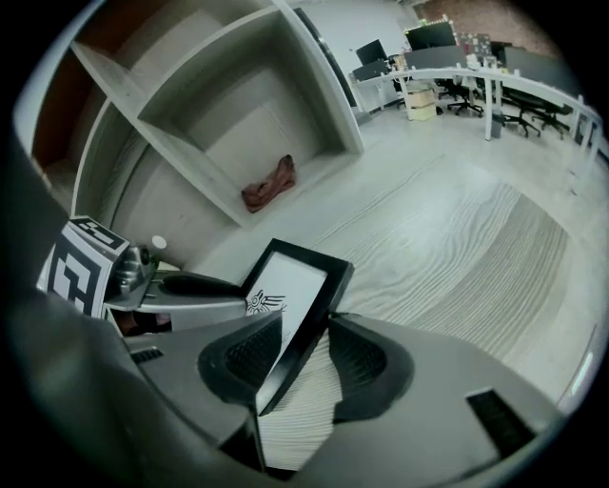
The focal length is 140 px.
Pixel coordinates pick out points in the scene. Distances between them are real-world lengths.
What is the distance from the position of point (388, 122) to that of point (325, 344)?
1.532ft

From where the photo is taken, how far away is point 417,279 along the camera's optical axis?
9.3cm

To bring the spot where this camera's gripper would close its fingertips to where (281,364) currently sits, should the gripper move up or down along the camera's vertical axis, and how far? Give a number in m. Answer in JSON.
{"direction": "down", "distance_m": 0.063}

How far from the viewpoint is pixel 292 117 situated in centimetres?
26.0

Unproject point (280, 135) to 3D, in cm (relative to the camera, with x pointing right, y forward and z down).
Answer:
(-5.7, 28.0, -23.9)

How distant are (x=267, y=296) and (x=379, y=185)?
19.0cm

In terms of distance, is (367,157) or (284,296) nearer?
(284,296)

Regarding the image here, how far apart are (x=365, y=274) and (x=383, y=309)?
3.2 centimetres

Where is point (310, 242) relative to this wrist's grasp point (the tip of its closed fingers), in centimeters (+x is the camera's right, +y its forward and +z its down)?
(1.4, 6.6, -5.1)

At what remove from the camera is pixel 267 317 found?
93 millimetres

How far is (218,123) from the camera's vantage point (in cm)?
22.1

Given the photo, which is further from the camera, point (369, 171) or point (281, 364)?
point (369, 171)

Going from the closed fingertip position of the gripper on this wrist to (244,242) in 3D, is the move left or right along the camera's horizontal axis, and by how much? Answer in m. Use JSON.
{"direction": "left", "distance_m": 0.108}

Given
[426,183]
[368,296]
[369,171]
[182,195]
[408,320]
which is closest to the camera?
[408,320]

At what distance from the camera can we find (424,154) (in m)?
0.15

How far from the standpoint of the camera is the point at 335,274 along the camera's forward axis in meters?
0.12

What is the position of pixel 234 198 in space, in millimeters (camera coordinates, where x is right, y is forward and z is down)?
(-144, 269, -86)

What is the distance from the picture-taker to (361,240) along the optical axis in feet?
0.46

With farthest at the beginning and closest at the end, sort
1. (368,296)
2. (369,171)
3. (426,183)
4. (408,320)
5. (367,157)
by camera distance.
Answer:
(367,157)
(369,171)
(426,183)
(368,296)
(408,320)

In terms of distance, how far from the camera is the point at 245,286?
0.16m

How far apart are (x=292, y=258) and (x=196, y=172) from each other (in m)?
0.21

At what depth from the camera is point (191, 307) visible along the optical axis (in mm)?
96

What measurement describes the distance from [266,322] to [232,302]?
2.68 inches

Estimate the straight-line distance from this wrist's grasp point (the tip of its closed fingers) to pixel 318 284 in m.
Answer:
0.03

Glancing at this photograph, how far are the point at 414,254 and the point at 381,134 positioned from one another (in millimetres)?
288

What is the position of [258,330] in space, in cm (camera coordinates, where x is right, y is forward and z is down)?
(-2.7, 7.3, 5.2)
